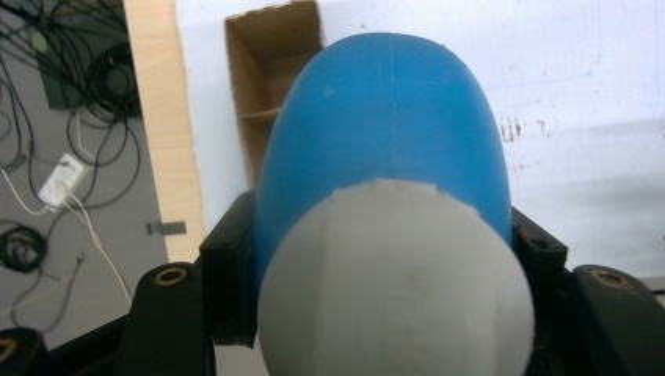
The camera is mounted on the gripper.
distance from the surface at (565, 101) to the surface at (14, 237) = 6.5 feet.
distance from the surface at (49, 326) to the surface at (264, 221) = 6.4 feet.
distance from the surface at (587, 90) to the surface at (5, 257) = 6.8 feet.
